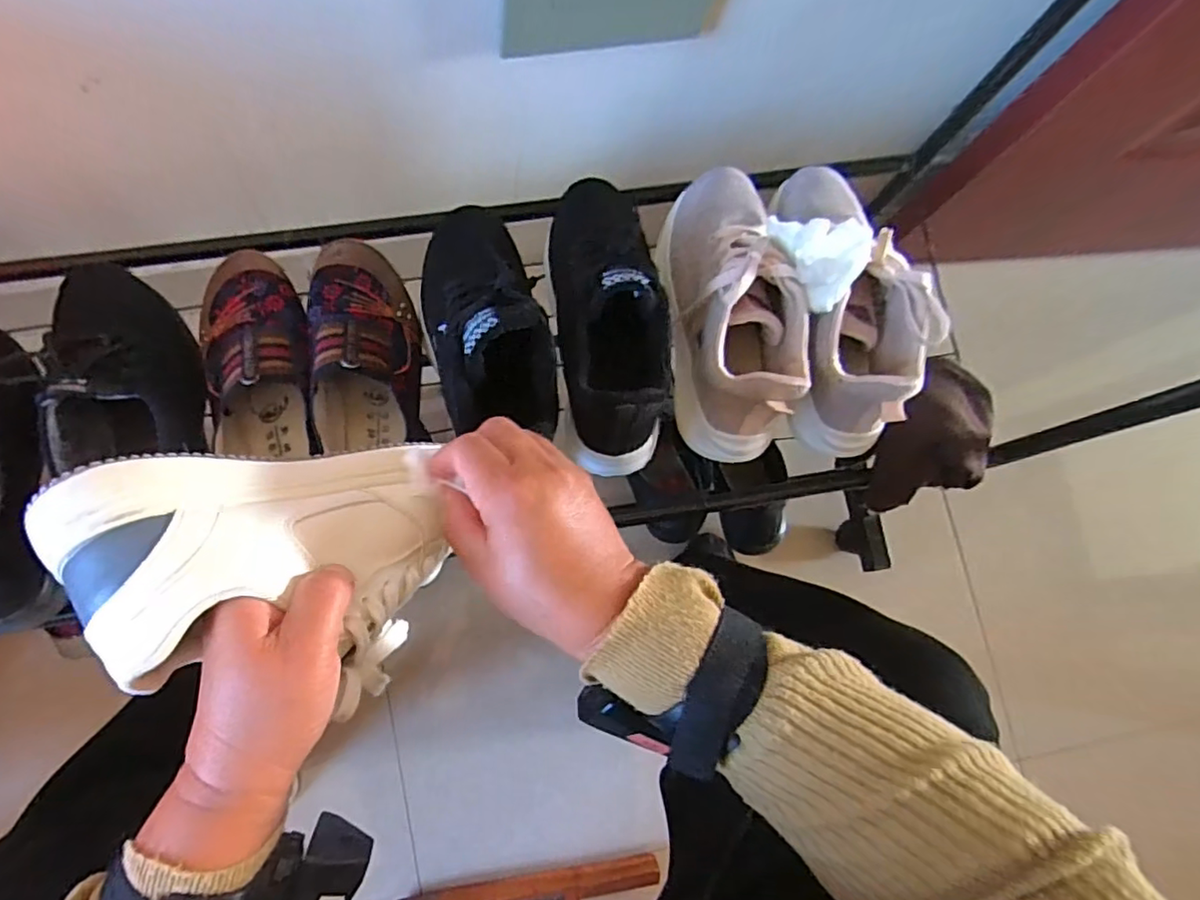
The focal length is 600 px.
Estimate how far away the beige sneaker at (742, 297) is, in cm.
48.2
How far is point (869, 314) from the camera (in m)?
0.443
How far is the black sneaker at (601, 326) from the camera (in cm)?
45.8
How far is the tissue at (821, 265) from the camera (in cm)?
44.3
